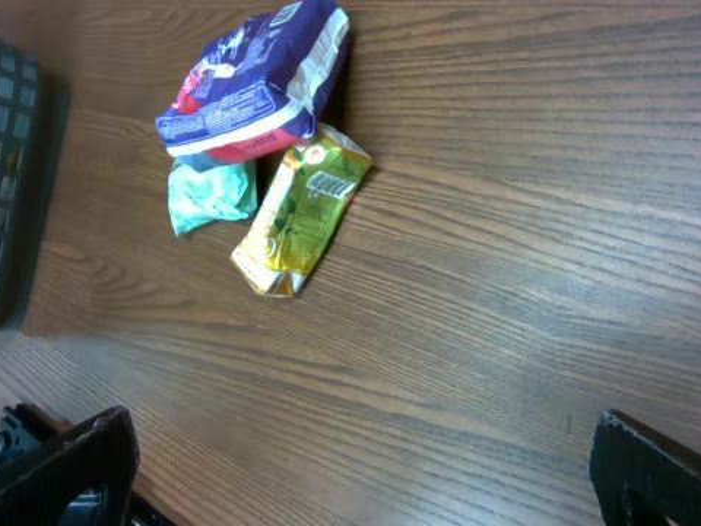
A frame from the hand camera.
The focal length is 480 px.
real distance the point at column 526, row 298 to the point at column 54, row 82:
64.2 centimetres
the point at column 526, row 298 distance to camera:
31.4 centimetres
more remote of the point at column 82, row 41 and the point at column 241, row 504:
The point at column 82, row 41
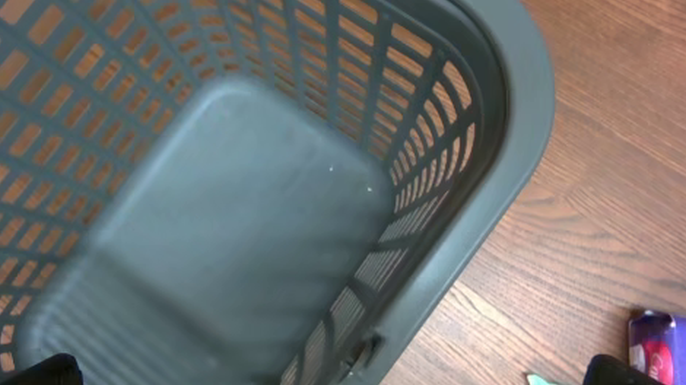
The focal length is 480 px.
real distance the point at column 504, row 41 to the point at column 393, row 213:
24.9 centimetres
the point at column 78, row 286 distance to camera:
44.7 centimetres
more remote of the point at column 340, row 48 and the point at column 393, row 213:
The point at column 393, row 213
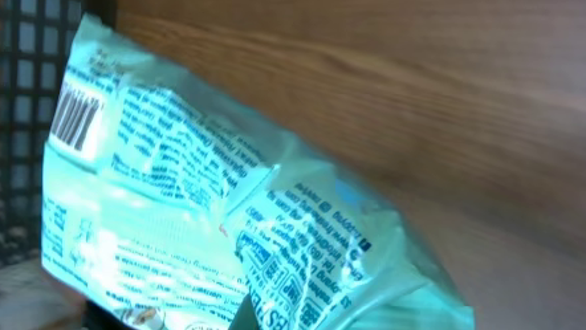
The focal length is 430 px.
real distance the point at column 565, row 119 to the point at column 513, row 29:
5.7 centimetres
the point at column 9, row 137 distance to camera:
43.0 centimetres
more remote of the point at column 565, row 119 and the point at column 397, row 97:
The point at column 397, row 97
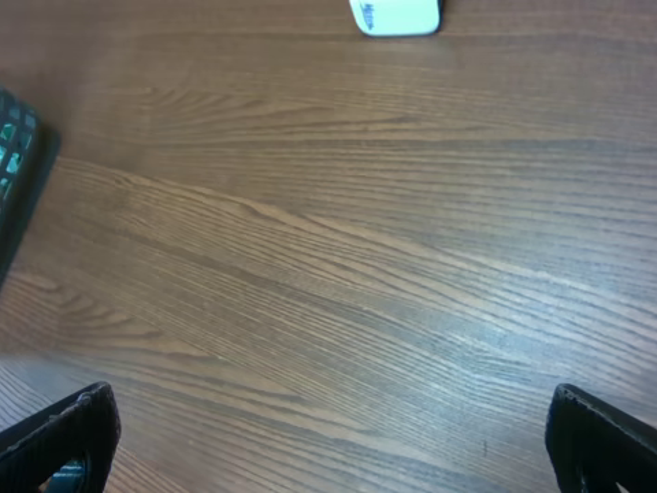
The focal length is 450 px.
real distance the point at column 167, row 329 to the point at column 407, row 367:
26.1 centimetres
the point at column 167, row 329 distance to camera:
47.7 centimetres
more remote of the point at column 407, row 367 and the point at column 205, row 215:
The point at column 205, row 215
